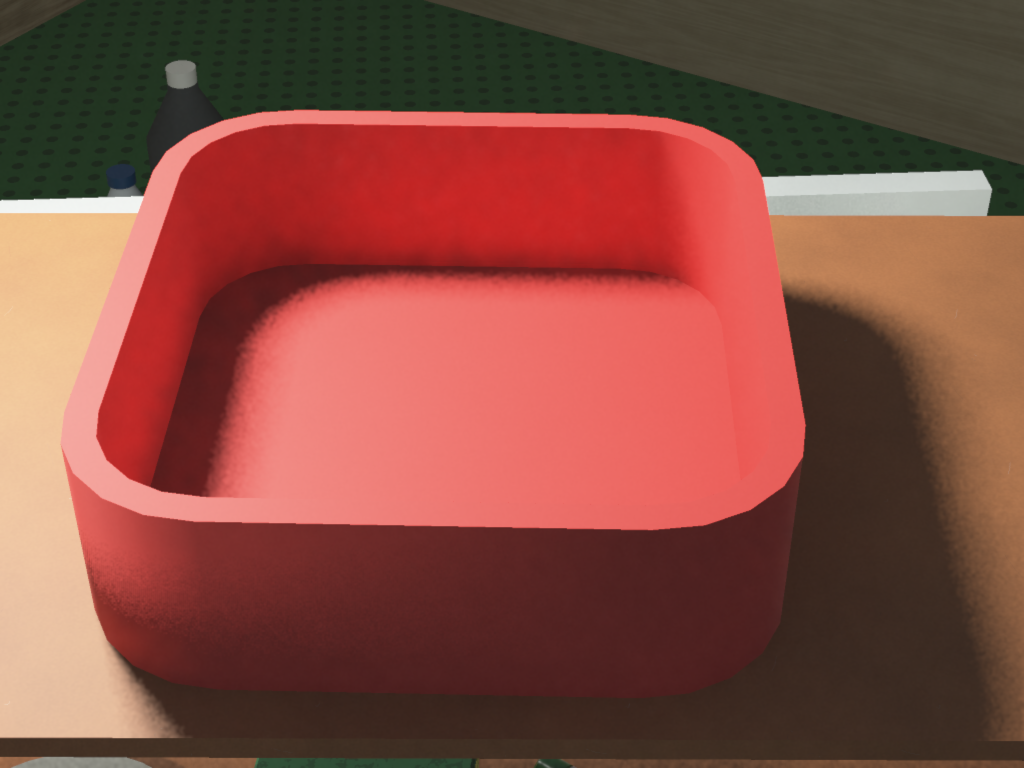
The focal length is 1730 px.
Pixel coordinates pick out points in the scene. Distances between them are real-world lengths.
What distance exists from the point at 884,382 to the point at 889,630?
90mm

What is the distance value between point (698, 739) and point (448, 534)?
0.226ft

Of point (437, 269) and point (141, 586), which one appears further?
point (437, 269)

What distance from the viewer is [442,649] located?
1.159ft

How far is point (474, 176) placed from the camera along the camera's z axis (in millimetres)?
465

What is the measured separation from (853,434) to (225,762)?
28.6cm

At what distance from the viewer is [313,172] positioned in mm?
466

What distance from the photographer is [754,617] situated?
0.360 metres

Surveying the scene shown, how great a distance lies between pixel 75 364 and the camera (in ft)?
1.482

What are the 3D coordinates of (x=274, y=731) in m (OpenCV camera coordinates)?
(-0.049, 0.071, 0.353)

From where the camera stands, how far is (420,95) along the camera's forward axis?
3.574 m

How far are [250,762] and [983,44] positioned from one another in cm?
293.7

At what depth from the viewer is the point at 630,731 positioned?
353 mm

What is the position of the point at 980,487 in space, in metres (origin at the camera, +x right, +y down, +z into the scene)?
(0.112, 0.025, 0.414)

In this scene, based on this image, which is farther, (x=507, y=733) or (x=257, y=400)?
(x=257, y=400)

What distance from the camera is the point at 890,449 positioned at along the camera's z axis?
0.425 meters

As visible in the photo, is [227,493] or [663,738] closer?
[663,738]
